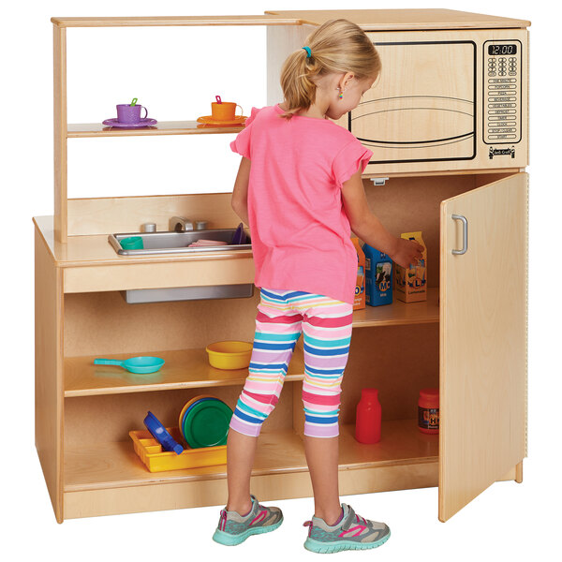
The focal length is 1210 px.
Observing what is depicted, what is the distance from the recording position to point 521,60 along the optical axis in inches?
159

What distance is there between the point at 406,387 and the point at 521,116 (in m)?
1.15

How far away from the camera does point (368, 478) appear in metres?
4.20

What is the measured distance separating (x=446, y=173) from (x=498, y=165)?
0.63 feet

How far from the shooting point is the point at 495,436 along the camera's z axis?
4000 millimetres

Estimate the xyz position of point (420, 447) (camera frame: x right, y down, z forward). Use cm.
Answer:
(50, 60, 434)

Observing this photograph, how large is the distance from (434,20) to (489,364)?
1157mm

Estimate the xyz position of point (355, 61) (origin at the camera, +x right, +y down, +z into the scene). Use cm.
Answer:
(22, -64, 351)

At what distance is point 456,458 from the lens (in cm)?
378

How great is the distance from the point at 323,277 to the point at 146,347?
0.97 metres

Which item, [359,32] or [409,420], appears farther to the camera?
[409,420]

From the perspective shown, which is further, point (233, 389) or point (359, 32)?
point (233, 389)

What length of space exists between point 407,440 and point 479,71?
4.44ft

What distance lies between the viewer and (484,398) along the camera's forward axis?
154 inches

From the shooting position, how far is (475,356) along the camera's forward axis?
382cm

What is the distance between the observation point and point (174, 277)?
3904 mm

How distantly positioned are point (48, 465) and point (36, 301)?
25.0 inches

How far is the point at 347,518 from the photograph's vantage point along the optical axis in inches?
149

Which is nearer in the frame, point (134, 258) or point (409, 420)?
point (134, 258)

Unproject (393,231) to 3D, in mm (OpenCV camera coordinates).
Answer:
(417, -182, 4461)

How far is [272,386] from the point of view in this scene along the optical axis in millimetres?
3762
